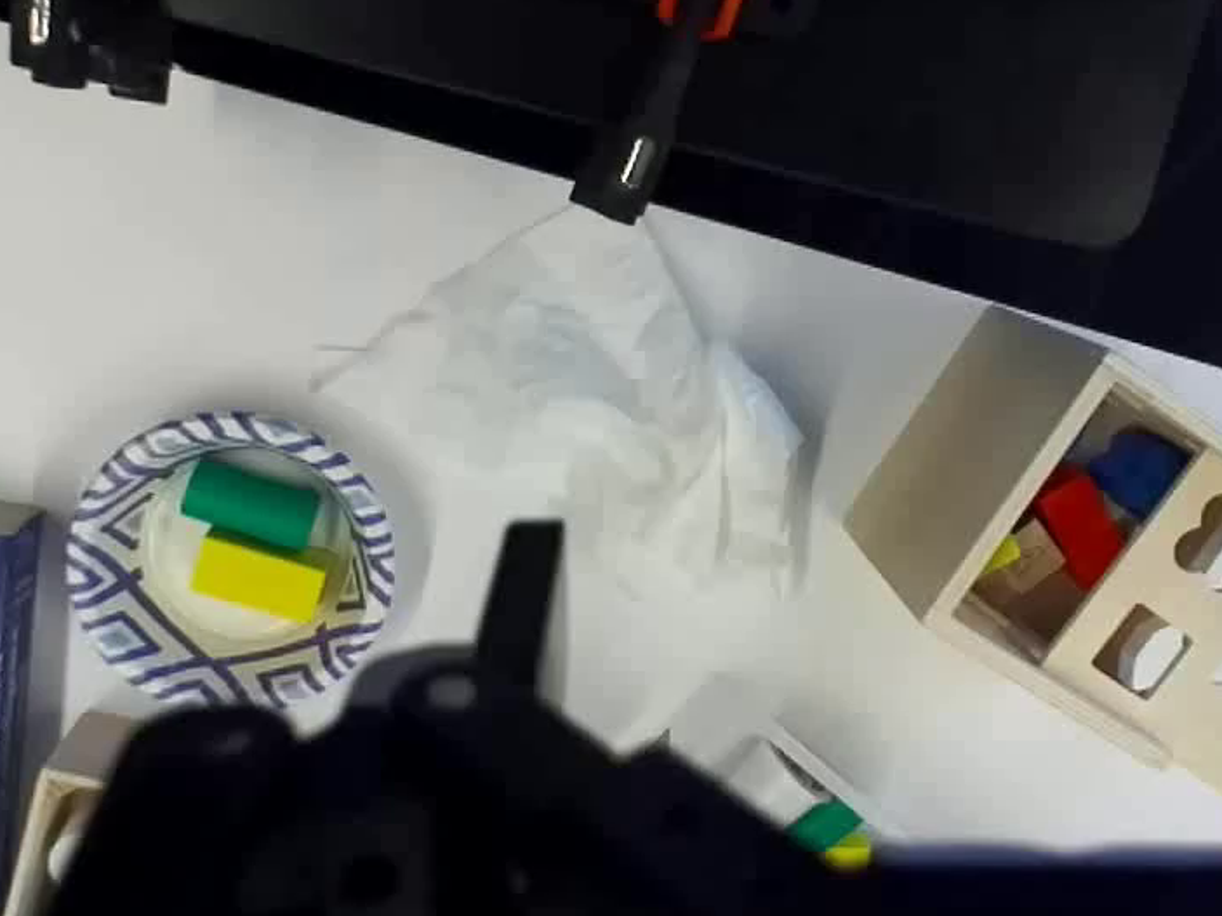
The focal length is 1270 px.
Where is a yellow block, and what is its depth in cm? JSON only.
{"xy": [268, 579], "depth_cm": 61.9}
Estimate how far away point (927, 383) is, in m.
0.668
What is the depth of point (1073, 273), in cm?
159.5
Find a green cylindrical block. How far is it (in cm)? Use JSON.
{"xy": [252, 504], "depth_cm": 61.3}
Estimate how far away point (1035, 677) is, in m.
0.567
